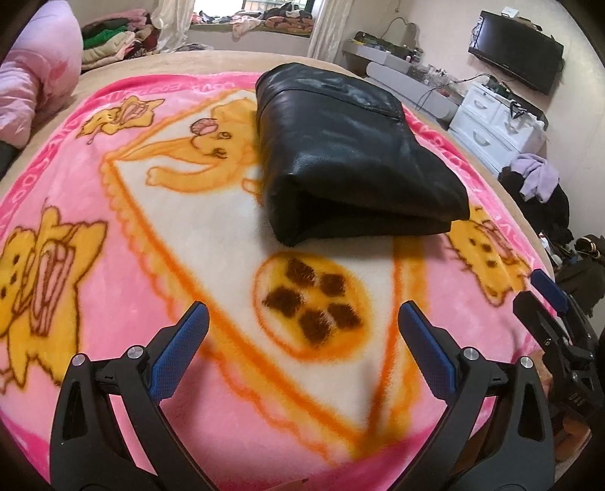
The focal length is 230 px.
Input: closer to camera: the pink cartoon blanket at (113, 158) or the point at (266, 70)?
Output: the pink cartoon blanket at (113, 158)
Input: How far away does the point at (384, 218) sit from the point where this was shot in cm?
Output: 20.5 centimetres
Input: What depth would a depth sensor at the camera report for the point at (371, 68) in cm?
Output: 179.5 centimetres
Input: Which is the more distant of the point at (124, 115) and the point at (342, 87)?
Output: the point at (124, 115)
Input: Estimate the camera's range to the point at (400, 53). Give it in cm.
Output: 167.0 centimetres
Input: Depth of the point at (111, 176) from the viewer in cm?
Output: 20.4 centimetres
